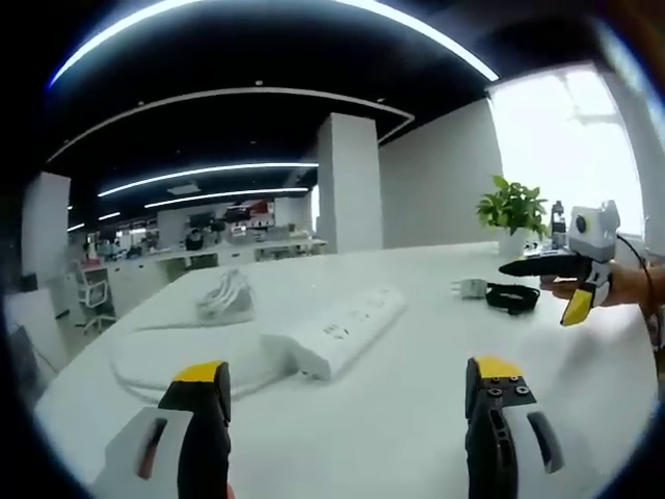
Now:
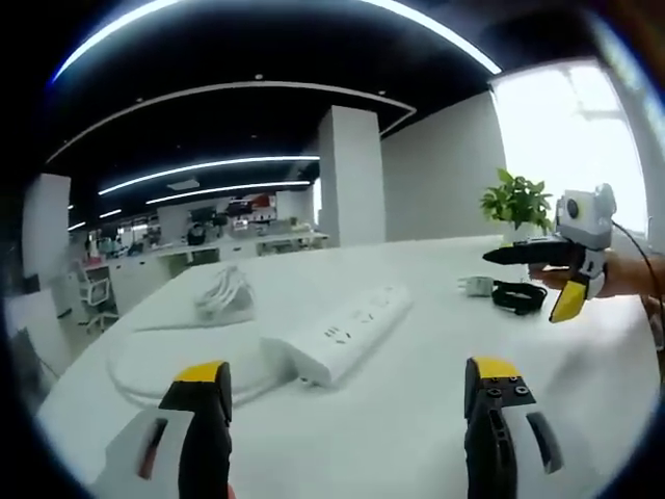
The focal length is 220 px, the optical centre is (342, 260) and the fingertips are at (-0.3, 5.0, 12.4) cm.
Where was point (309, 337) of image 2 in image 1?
[309, 333]
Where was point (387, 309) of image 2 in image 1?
[383, 309]
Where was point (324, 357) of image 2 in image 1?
[324, 351]
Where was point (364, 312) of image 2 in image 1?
[361, 312]
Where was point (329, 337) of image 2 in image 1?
[328, 333]
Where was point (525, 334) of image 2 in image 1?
[518, 332]
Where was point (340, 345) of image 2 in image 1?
[339, 341]
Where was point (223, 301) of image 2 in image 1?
[225, 302]
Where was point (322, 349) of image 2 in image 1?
[322, 344]
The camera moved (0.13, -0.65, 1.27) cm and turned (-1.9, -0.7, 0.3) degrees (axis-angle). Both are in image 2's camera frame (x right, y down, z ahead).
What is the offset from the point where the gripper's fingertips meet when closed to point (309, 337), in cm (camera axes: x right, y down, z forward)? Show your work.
In image 1: (309, 333)
Lens distortion: small
Without the rotation = (309, 333) rotated by (1.9, 0.7, -0.3) degrees = (312, 325)
Disparity in y = 325 − 337 = -12 px
Pixels from centre = 325 − 260 = 65 px
Depth = (focal length × move down − pixels from centre × move ahead) / disparity = (220 × (-0.65) − 65 × 1.27) / (-12) = (-143 − 82.55) / (-12) = -225.55 / (-12) = 18.8 cm
Right of the camera ≈ -3.0 cm
Down from the camera ≈ 6.9 cm
Offset = (right, down, depth) − fingertips = (-3.0, 6.9, 18.8) − (-0.3, 5.0, 12.4) = (-2.7, 1.9, 6.4) cm
Between the fingers? no
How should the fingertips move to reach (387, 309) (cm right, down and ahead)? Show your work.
In image 1: (383, 309)
Lens distortion: small
Without the rotation = (383, 309) rotated by (1.9, 0.7, -0.3) degrees = (386, 301)
Disparity in y = 301 − 309 = -8 px, too small to triangulate
Estimated depth ≈ 25.1 cm
Right of the camera = (x − centre x) × depth / focal length = (387 − 342) × 25.1 / 220 = 5.1 cm
Down from the camera = (y − centre y) × depth / focal length = (309 − 260) × 25.1 / 220 = 5.6 cm
Offset = (right, down, depth) − fingertips = (5.1, 5.6, 25.1) − (-0.3, 5.0, 12.4) = (5.4, 0.6, 12.7) cm
Between the fingers? no
